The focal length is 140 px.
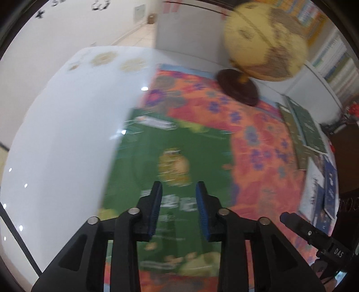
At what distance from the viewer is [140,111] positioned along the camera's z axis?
203 millimetres

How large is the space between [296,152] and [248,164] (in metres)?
0.191

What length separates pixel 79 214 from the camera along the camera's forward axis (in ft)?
0.506

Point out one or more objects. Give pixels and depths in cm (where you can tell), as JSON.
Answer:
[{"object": "green book", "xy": [177, 157], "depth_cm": 18.6}, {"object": "globe", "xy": [267, 43]}, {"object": "flowered cloth", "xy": [258, 139], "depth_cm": 25.2}, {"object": "table", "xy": [67, 135], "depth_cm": 20.0}]

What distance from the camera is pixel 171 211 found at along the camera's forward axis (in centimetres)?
15.6

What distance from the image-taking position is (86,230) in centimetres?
5.4

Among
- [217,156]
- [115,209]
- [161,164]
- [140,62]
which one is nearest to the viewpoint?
[115,209]

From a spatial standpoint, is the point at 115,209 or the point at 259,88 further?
the point at 259,88

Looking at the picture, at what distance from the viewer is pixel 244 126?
255 mm

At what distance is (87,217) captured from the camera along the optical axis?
15.5 cm

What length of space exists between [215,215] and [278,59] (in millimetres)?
248

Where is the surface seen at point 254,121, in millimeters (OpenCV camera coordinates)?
(167, -60, 265)

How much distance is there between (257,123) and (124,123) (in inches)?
10.72

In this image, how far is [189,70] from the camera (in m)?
0.316

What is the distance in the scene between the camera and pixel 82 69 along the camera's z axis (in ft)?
0.909

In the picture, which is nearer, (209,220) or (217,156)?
(209,220)

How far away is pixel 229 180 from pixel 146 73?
0.296m

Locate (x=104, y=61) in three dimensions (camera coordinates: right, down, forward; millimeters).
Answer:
(-217, -256, 299)
